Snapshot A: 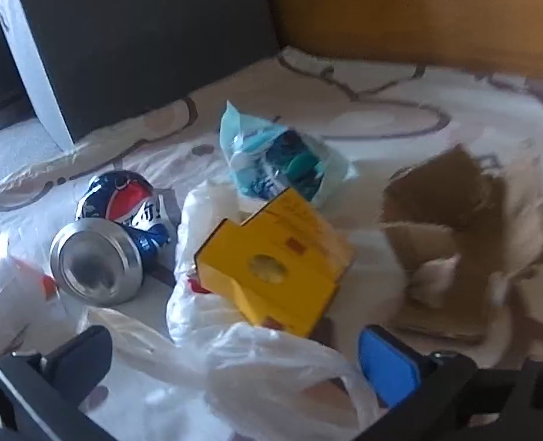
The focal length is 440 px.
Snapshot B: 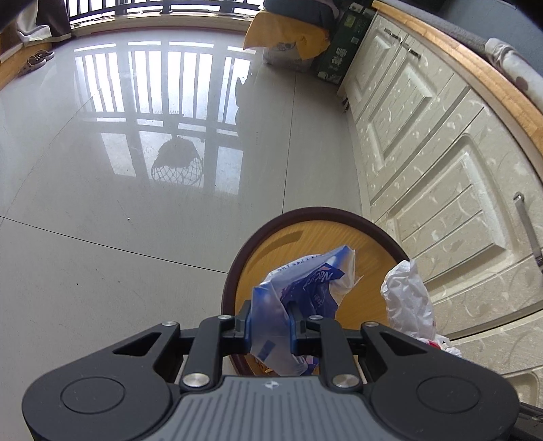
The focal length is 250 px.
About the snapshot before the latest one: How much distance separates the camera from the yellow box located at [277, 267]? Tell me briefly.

The yellow box located at [277, 267] sits about 0.175 metres away.

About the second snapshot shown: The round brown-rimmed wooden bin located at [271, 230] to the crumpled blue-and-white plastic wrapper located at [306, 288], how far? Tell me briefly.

Approximately 0.114 metres.

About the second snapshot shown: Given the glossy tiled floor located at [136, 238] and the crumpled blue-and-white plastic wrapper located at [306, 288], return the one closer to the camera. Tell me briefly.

The crumpled blue-and-white plastic wrapper is the nearer one.

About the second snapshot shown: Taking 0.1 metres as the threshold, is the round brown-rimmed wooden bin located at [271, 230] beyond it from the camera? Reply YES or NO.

YES

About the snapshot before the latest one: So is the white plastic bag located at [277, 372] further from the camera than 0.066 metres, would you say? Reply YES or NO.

YES

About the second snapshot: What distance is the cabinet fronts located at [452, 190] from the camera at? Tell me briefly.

The depth is 0.312 metres.

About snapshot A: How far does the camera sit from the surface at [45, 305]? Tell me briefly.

I'd say 0.268 metres.

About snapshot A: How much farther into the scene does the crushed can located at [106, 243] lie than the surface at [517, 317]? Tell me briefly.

Roughly 0.064 metres farther from the camera.

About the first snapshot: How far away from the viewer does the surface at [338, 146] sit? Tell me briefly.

I'd say 0.386 metres.

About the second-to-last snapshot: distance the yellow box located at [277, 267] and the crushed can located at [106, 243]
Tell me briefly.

Just about 0.124 metres.

